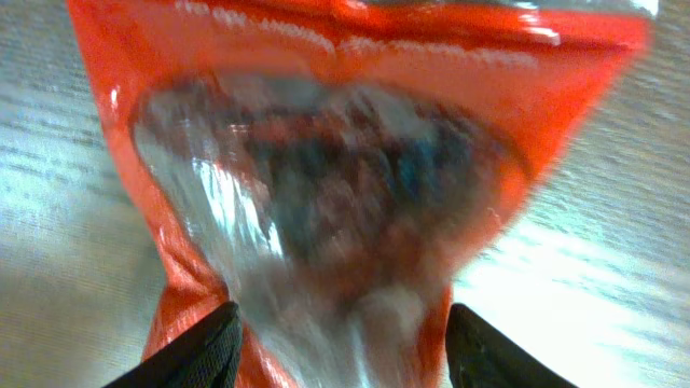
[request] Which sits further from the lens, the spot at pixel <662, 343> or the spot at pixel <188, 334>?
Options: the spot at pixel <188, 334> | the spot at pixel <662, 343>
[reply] the spot at pixel <662, 343>
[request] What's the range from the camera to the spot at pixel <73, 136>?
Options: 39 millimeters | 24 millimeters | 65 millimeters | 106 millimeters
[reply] 106 millimeters
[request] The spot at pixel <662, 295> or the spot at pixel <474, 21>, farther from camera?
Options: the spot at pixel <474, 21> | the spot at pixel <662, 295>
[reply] the spot at pixel <662, 295>
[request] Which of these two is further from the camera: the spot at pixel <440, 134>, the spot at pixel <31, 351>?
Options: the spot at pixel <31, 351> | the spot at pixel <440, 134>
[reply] the spot at pixel <31, 351>
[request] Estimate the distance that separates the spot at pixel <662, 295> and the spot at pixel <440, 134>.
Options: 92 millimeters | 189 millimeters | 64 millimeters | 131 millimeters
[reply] 92 millimeters
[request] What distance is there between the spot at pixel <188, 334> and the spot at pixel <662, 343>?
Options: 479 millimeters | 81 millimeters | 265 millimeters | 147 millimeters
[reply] 147 millimeters
